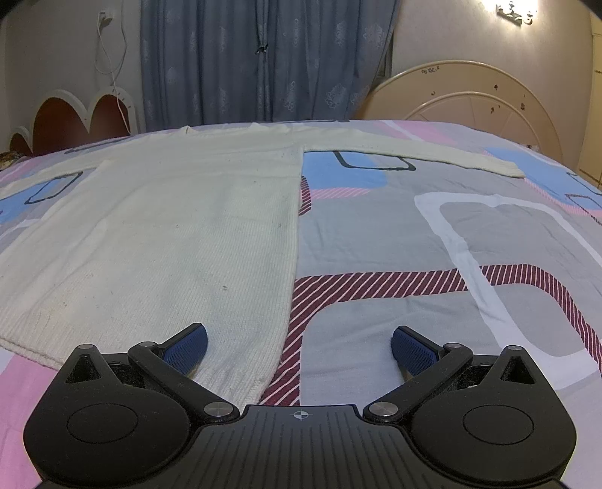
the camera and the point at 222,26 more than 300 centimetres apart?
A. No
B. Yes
A
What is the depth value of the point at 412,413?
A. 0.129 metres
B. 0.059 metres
B
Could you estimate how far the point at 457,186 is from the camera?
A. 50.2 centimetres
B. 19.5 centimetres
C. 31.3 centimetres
C
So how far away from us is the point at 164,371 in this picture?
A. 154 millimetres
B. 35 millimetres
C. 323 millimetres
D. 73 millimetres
D
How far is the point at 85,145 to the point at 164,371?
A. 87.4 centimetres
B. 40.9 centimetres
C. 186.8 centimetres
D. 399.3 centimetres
A
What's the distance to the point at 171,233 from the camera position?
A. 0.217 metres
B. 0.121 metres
A
